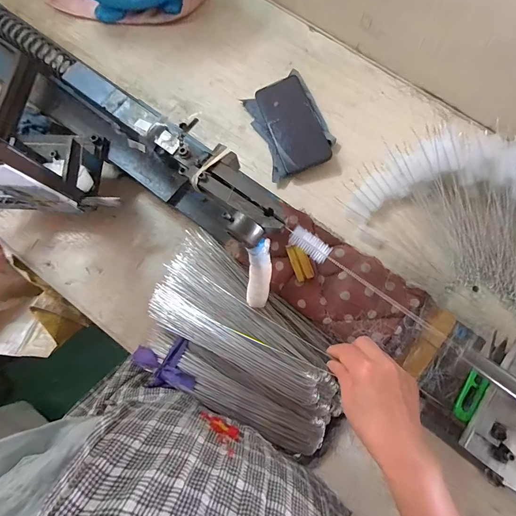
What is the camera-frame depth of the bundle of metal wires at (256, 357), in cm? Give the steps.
Edge pixels: (150, 298), (341, 410)
Real span parallel to the image plane ~ 28.9 cm
Span in the image = sqrt((341 - 150)**2 + (410 - 298)**2) = 221 px
Focal length ~ 320 px
Distance = focal length * real span / span in the image = 320 * 28.9 / 221 = 41.8 cm
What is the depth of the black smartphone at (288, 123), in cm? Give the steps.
Edge pixels: (276, 82), (314, 166)
Real span parallel to the image plane ~ 14.9 cm
Span in the image = sqrt((314 - 276)**2 + (166 - 82)**2) = 92 px
Distance = focal length * real span / span in the image = 320 * 14.9 / 92 = 51.8 cm
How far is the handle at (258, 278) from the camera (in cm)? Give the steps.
Edge pixels: (262, 238), (260, 308)
Real span parallel to the image plane ~ 8.2 cm
Span in the image = sqrt((262 - 260)**2 + (308 - 238)**2) = 70 px
Distance = focal length * real span / span in the image = 320 * 8.2 / 70 = 37.5 cm
